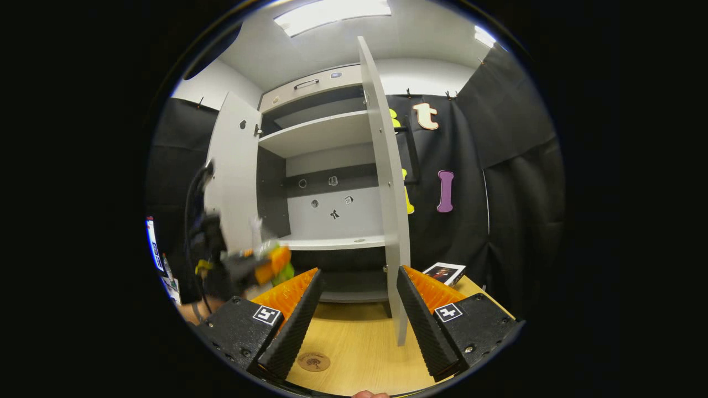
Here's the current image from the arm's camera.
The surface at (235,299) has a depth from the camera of 6.7 centimetres.
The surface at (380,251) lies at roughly 76.5 centimetres from the camera.
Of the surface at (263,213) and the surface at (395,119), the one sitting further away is the surface at (395,119).
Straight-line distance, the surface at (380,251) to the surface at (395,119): 86.2 centimetres.
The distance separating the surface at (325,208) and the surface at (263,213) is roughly 27.8 centimetres.
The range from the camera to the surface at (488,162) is 70.8 centimetres.
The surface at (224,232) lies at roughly 37.2 centimetres from the camera.
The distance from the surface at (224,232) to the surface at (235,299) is 43.3 centimetres.
